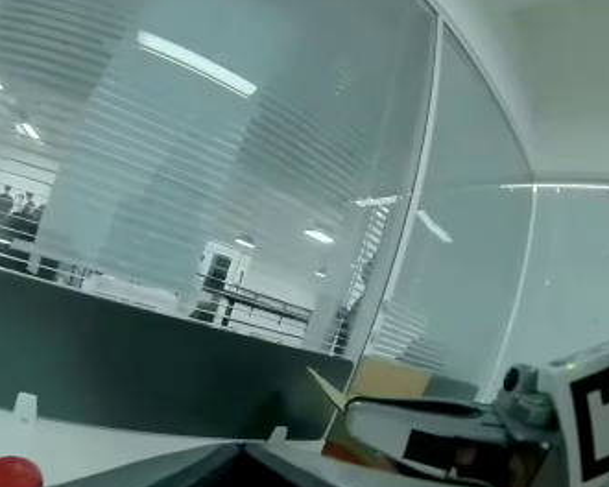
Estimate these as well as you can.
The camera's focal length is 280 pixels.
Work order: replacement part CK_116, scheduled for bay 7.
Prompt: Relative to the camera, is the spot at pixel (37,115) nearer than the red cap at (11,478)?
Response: no

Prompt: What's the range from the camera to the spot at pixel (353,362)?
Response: 75.3 cm

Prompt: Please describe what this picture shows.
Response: The picture shows a tilted view of an indoor space with large glass panels, a dark low partition, a white surface with a red rounded object at the lower left, and part of a mechanical device with a black-and-white marker at the lower right.

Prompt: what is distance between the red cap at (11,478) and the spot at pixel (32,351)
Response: 37.0 cm

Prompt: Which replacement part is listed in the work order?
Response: CK_116

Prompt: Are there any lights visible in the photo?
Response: Yes, there are several.

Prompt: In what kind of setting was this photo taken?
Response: An indoor, office-like space

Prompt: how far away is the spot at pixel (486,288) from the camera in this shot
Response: 129.1 cm

